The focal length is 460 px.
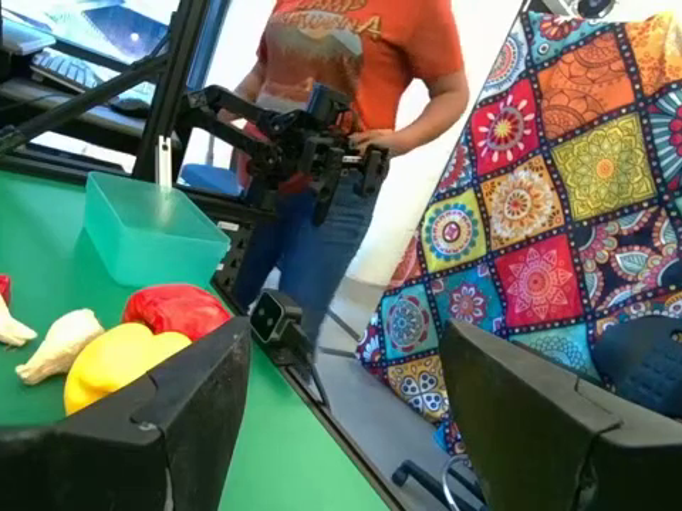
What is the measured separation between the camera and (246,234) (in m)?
0.929

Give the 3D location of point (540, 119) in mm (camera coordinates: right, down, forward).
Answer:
(720, -492, 1726)

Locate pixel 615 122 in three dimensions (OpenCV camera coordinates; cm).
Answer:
(89.2, -43.3, 156.5)

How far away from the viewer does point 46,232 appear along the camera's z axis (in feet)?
1.664

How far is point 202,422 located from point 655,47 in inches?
74.25

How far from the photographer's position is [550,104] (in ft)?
5.594

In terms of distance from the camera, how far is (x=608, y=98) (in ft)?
5.202

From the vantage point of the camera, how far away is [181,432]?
0.062 m

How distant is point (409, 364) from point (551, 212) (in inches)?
35.02

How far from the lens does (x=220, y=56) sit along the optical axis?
131.66 inches

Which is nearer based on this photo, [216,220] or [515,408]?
[515,408]

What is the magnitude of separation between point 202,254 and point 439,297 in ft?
5.191

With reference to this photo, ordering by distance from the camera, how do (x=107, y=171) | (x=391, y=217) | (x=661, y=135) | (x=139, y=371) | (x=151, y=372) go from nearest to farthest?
1. (x=151, y=372)
2. (x=139, y=371)
3. (x=107, y=171)
4. (x=661, y=135)
5. (x=391, y=217)

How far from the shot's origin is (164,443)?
0.187 feet

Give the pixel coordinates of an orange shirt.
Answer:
(365, 58)

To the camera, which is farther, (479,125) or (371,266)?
(371,266)

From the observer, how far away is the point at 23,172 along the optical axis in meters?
0.639

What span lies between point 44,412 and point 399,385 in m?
1.981
